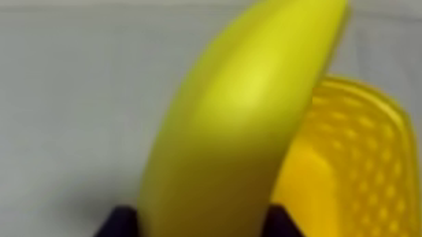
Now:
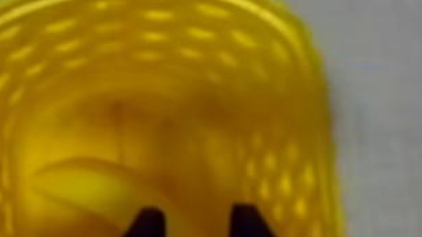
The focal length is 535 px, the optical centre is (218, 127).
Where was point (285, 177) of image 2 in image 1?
[383, 209]
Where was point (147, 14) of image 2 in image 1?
[312, 99]
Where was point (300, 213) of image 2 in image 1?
[393, 232]
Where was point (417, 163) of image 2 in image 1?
out of view
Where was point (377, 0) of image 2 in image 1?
out of view
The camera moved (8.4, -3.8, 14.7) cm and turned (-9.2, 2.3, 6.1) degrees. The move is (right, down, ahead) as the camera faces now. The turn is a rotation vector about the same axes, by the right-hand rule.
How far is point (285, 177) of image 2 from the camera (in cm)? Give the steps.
In image 1: (383, 209)
Lens distortion: too large to triangulate
Estimated depth: about 27.0 cm
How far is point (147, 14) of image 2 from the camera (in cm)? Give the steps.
In image 1: (312, 99)
Lens distortion: small
With the camera's turn undone = (312, 99) rotated by (9.2, -2.3, -6.1) degrees = (284, 3)
Disparity in x = 284 - 147 = 137 px
Pixels from centre = 284 - 218 = 66 px
Depth = (focal length * move right - pixels from centre * move ahead) / disparity = (535 * 8.4 - 66 * 14.7) / 137 = (4494 - 970.2) / 137 = 3523.8 / 137 = 25.7 cm
